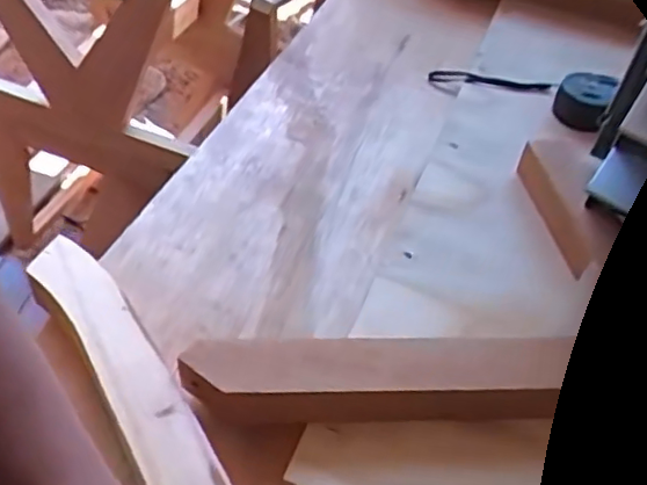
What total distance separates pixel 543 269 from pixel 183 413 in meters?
0.325

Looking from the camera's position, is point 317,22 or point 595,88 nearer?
point 595,88

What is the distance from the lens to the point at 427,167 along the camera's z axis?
2.293ft

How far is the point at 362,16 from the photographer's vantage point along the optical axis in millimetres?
899

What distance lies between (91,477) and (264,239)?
310 mm

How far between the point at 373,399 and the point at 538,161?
34.1cm

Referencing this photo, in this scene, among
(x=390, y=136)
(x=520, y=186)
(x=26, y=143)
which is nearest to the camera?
(x=520, y=186)

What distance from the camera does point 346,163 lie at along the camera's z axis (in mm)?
704

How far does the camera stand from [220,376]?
46.5 cm

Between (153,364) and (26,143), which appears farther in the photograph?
(26,143)

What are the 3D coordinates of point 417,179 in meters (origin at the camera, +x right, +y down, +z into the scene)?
(0.097, -0.065, 0.688)

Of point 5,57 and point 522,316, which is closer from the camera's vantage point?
point 522,316

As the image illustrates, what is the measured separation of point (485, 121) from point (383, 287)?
0.292 m

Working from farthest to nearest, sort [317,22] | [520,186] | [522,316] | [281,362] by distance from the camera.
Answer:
[317,22]
[520,186]
[522,316]
[281,362]

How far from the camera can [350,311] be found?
0.571 metres

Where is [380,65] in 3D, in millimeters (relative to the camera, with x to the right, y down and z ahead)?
(70, -217, 827)

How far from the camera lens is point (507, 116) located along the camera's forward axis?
30.83 inches

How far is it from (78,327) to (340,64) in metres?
0.482

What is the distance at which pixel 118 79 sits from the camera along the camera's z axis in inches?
46.57

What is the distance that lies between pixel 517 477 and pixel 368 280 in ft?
0.681

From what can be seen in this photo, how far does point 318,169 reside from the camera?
0.694 meters

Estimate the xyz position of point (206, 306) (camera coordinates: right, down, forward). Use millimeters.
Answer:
(-100, 55, 577)

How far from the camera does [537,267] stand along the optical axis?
588 mm
